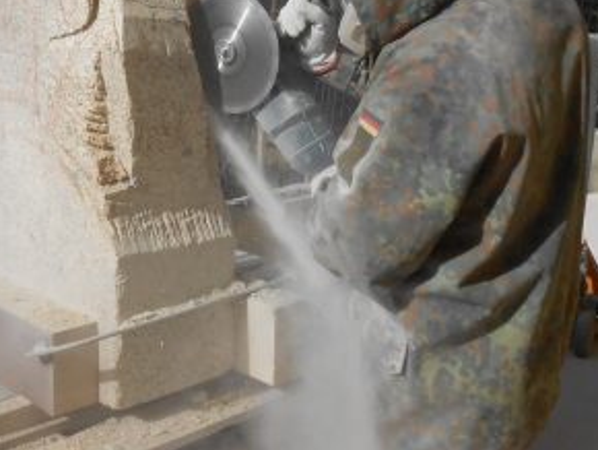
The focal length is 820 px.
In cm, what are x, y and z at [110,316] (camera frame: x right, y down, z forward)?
(-45, 22, 195)

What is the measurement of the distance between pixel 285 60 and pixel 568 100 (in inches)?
31.1

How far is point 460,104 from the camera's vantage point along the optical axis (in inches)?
62.2

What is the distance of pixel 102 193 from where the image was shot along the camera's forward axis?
1.94 m

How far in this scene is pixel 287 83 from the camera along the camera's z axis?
2.25 m

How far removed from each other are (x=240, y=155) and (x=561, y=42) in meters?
1.02

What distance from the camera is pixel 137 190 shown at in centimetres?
198

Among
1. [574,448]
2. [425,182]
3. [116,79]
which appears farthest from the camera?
[574,448]

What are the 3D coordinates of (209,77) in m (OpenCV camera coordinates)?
(-0.24, -0.40, 2.22)

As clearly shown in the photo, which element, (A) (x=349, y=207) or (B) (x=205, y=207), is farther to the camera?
(B) (x=205, y=207)

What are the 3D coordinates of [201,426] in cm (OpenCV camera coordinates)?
(-24, 49, 202)

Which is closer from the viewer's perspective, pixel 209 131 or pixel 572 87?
pixel 572 87

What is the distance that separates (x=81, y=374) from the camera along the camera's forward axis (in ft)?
6.34

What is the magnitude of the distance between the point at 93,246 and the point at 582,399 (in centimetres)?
284

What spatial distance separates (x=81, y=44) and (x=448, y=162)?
961 mm

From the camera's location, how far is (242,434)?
2.21 m

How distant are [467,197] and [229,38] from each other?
0.85 metres

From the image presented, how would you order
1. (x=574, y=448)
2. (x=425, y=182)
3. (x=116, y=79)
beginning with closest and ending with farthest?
(x=425, y=182), (x=116, y=79), (x=574, y=448)

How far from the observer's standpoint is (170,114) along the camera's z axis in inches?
79.5

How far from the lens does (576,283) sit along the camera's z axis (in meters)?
1.99

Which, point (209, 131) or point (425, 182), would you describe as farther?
point (209, 131)

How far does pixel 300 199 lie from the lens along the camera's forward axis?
11.7ft

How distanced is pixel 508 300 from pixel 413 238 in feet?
0.85
